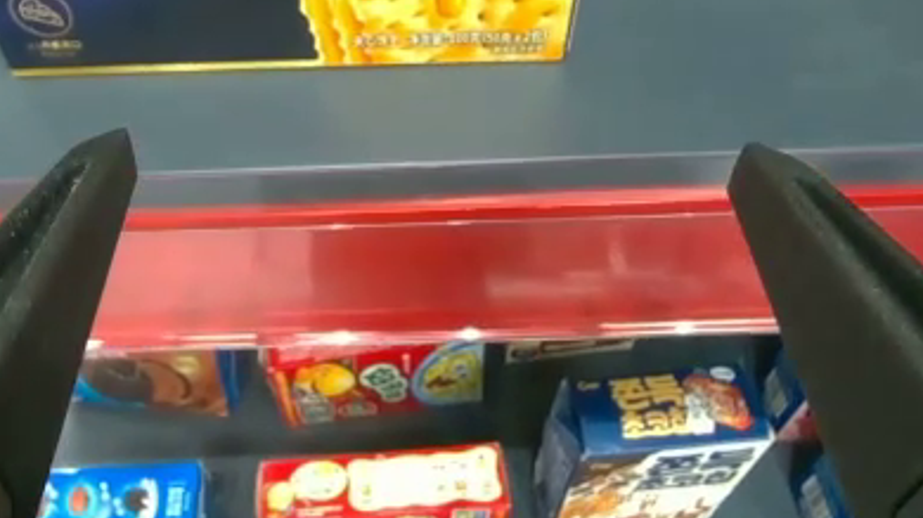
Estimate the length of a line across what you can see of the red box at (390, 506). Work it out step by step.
Physical size ~ 14.5 cm
Opposite edges: (259, 517), (509, 498)
Size in the image = sqrt((509 - 259)**2 + (517 - 498)**2) = 251 px
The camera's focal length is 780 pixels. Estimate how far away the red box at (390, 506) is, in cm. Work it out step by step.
Depth = focal length * physical size / size in the image = 780 * 14.5 / 251 = 45.1 cm
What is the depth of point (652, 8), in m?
0.24
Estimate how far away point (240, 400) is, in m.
0.56
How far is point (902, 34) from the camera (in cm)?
22.8
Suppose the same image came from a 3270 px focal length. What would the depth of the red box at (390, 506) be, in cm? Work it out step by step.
Depth = focal length * physical size / size in the image = 3270 * 14.5 / 251 = 188.9 cm
